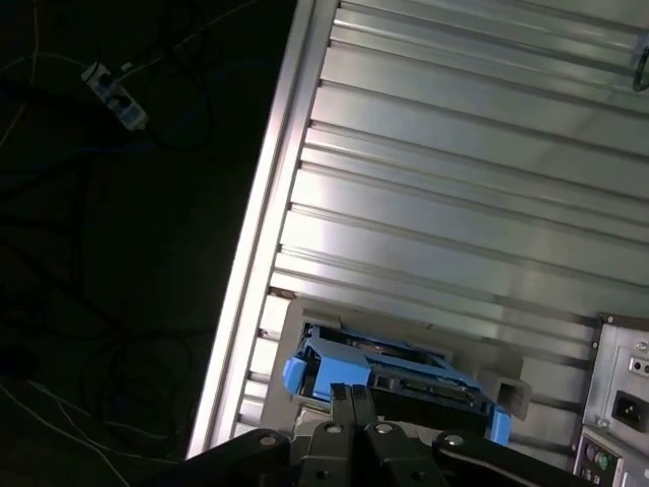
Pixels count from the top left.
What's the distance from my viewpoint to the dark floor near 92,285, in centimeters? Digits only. 118.7
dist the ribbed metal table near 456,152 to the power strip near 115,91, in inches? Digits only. 45.9
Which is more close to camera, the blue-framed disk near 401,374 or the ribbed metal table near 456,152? blue-framed disk
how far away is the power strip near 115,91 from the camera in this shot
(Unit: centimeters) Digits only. 118.5
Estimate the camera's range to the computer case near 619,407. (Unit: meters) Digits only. 0.331
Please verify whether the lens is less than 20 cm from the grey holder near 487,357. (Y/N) N.
